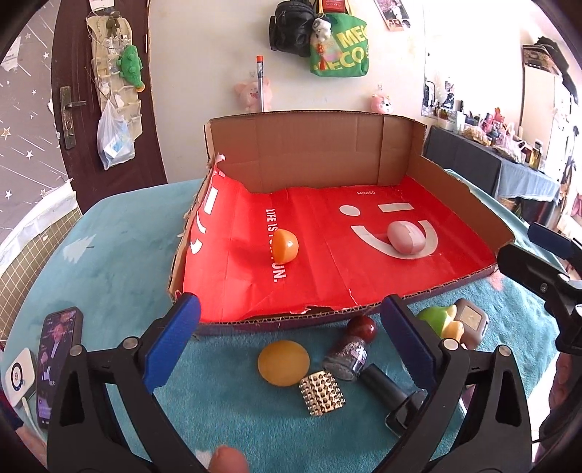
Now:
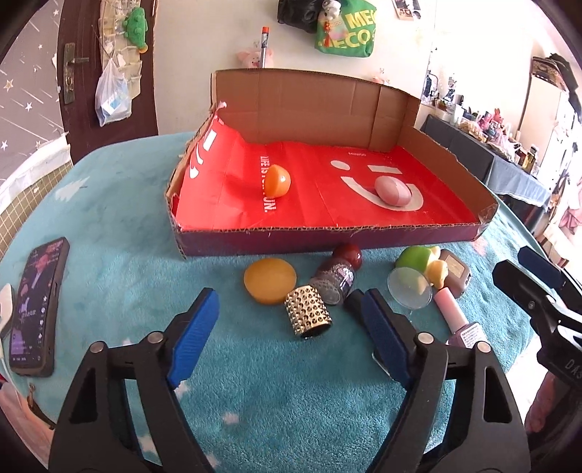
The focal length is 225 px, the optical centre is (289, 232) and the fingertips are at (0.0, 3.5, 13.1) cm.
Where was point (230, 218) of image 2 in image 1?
[240, 295]
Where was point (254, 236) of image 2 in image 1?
[264, 326]
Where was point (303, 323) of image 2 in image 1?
[317, 407]
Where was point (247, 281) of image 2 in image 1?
[260, 365]
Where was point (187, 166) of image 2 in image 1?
[188, 244]
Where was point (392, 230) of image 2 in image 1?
[406, 300]
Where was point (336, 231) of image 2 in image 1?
[347, 314]
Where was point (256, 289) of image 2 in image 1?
[269, 374]
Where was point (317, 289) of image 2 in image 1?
[330, 371]
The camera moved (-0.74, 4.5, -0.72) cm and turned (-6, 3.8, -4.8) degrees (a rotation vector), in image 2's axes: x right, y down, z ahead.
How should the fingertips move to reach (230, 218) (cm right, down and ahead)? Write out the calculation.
Match in image 1: (240, 295)
Lens distortion: small
Without the rotation = (240, 295) rotated by (6, -3.8, 4.8) degrees = (221, 266)
Parallax in y = 266 - 218 = 48 px
Pixels from centre = 266 - 232 = 34 px
Depth = (focal length · move down - pixels from centre · move ahead) / parallax = (225 · 4.5 - 34 · (-0.72)) / 48 = (1012.5 - (-24.48)) / 48 = 1036.98 / 48 = 21.6 cm
Right of the camera = (x - centre x) · depth / focal length = (230 - 289) · 21.6 / 225 = -5.7 cm
Down from the camera = (y - centre y) · depth / focal length = (218 - 232) · 21.6 / 225 = -1.3 cm
Offset = (right, down, depth) - fingertips = (-5.7, -1.3, 21.6) - (0.0, 3.5, 13.1) = (-5.7, -4.8, 8.5) cm
Between the fingers? no
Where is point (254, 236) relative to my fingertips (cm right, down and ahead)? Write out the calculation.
Match in image 1: (264, 326)
Lens distortion: too large to triangulate
Depth ≈ 16.1 cm
Right of the camera = (x - centre x) · depth / focal length = (254 - 289) · 16.1 / 225 = -2.5 cm
Down from the camera = (y - centre y) · depth / focal length = (236 - 232) · 16.1 / 225 = 0.3 cm
Offset = (right, down, depth) - fingertips = (-2.5, 0.3, 16.1) - (0.0, 3.5, 13.1) = (-2.5, -3.2, 3.0) cm
Between the fingers? no
